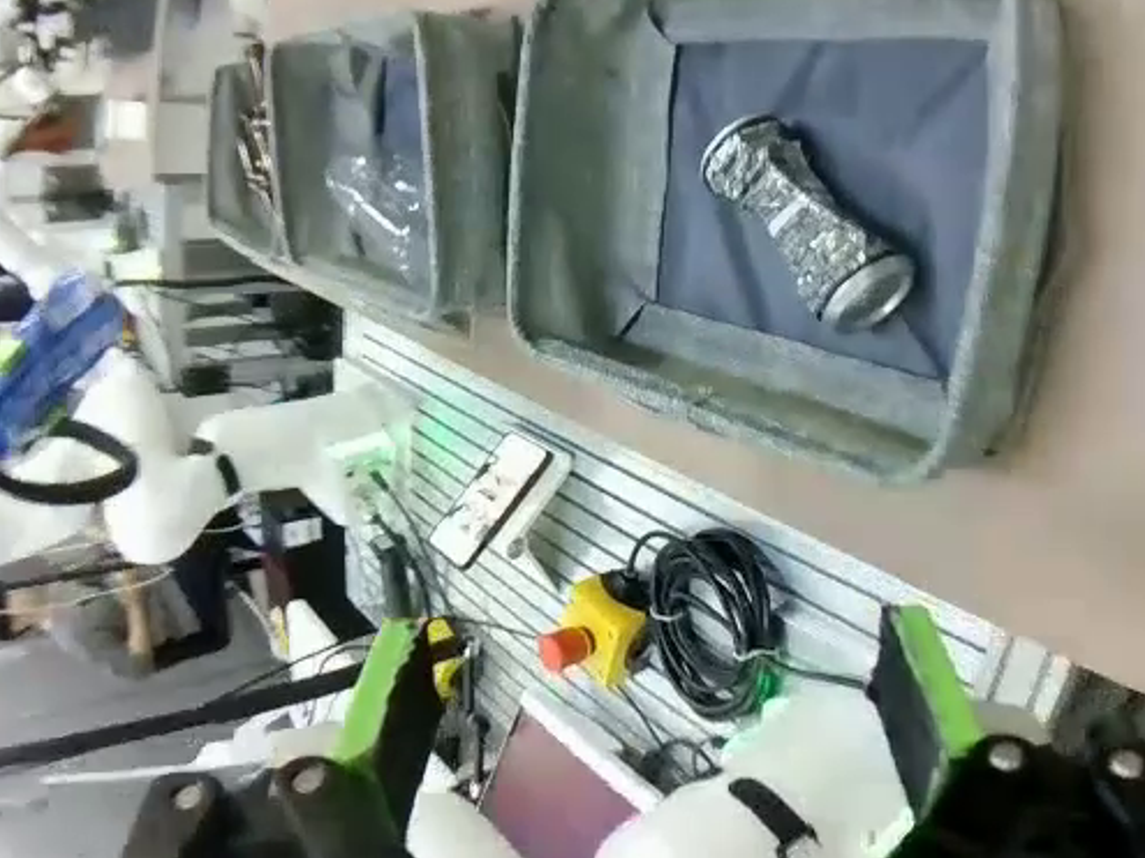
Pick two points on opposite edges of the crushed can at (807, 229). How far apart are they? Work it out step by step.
Real size ~ 12.1 cm
Edges: (718, 134), (889, 316)
Apparent size = sqrt((889 - 718)**2 + (316 - 134)**2) = 250 px
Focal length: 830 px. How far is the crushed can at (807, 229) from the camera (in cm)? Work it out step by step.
Distance = focal length * real size / apparent size = 830 * 12.1 / 250 = 40.2 cm
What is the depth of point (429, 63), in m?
0.495
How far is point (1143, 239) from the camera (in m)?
0.303
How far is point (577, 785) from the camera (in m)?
0.785
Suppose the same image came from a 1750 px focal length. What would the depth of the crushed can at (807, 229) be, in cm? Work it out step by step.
Distance = focal length * real size / apparent size = 1750 * 12.1 / 250 = 84.7 cm
